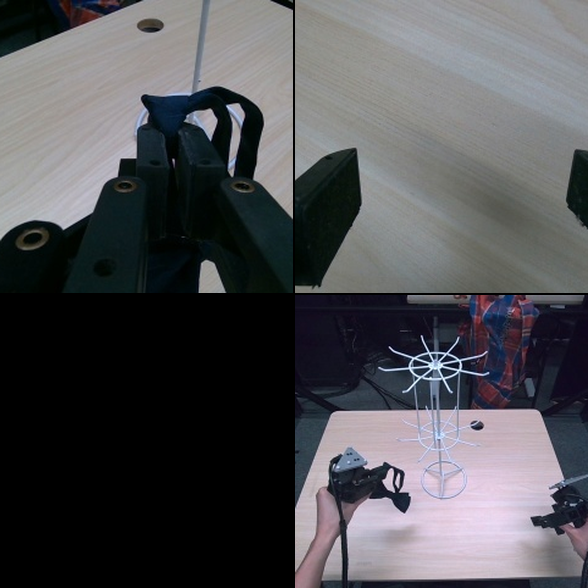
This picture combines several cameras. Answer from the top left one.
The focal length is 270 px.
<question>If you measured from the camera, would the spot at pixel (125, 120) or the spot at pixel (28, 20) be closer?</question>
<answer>spot at pixel (125, 120)</answer>
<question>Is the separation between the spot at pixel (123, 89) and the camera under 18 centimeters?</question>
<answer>no</answer>
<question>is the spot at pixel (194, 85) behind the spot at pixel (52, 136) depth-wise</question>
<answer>no</answer>
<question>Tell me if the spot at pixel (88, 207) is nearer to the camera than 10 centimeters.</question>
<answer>no</answer>
